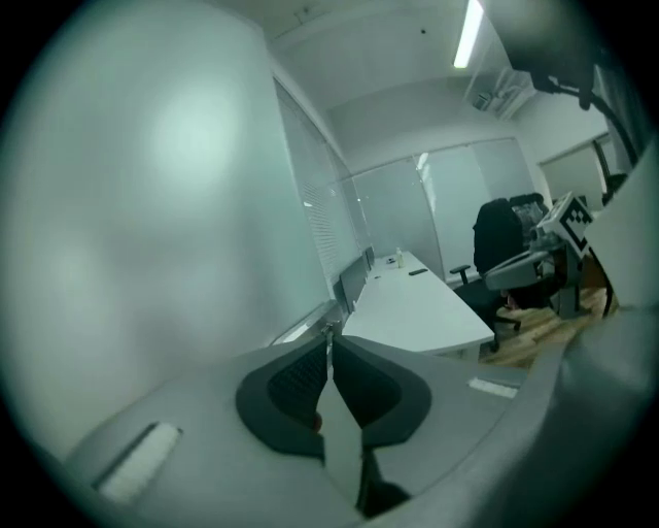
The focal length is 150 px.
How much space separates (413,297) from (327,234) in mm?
626

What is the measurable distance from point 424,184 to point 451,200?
0.521m

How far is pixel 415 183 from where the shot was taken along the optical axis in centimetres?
219.6

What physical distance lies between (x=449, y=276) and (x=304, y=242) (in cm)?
272.5

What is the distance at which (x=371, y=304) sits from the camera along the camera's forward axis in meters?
0.902

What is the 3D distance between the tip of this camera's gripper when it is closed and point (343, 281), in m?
0.710

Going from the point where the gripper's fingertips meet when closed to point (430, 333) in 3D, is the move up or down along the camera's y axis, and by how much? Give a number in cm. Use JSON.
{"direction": "down", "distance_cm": 22.1}

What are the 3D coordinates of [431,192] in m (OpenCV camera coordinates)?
(1.682, -1.110, 2.131)

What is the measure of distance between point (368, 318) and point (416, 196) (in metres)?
2.348

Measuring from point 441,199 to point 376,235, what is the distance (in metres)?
1.257

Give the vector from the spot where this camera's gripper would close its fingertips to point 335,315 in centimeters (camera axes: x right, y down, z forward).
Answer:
(0.5, 6.1, 19.9)

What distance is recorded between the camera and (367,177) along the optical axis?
2452 millimetres

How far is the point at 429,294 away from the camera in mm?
777

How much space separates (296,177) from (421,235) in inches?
92.42

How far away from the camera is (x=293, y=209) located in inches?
24.19

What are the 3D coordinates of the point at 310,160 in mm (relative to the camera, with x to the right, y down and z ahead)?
(-127, -678, 938)

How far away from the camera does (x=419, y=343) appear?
456 mm

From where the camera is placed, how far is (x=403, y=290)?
38.02 inches

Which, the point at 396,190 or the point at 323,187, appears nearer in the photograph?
the point at 323,187

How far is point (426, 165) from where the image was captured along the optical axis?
2071mm

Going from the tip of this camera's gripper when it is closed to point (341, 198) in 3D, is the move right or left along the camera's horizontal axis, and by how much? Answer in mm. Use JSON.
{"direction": "right", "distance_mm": 111}

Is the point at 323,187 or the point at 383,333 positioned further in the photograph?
the point at 323,187

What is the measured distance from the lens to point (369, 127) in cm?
216.8

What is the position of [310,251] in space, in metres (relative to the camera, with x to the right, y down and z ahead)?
(-0.082, -0.040, 0.668)

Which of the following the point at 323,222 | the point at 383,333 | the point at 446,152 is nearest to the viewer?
the point at 383,333

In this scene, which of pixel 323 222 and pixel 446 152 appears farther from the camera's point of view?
pixel 446 152

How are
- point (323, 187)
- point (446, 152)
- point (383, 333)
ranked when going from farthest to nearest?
point (446, 152) → point (323, 187) → point (383, 333)
